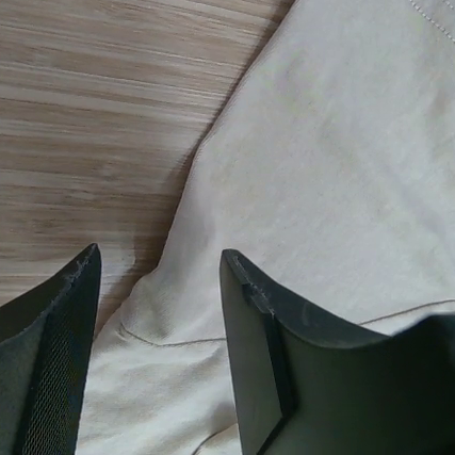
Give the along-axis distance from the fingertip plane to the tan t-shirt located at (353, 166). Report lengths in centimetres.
approximately 4 cm
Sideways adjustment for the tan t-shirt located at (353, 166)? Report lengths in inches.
right: 3 in
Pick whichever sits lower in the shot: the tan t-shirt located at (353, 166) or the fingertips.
the fingertips
